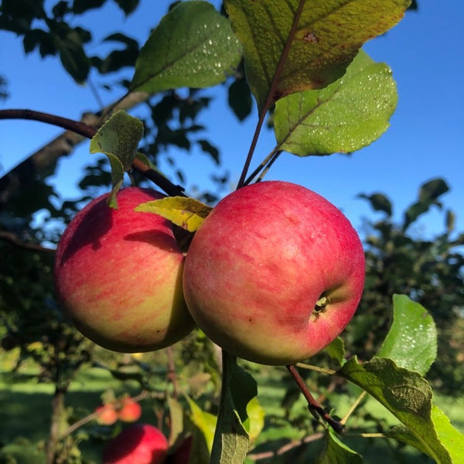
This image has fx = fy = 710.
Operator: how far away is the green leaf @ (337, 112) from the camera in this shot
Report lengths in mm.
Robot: Looks like 330 millimeters.
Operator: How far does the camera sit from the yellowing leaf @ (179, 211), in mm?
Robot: It's roughly 281 millimeters from the lens.
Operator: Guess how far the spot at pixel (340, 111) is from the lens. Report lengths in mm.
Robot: 330 millimeters or so.
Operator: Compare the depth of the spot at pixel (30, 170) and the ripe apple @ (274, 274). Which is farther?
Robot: I think the spot at pixel (30, 170).
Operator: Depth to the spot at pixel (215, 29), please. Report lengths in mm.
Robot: That's 380 millimeters.
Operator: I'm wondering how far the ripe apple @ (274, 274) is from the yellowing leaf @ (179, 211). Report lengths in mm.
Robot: Straight line: 46 millimeters.
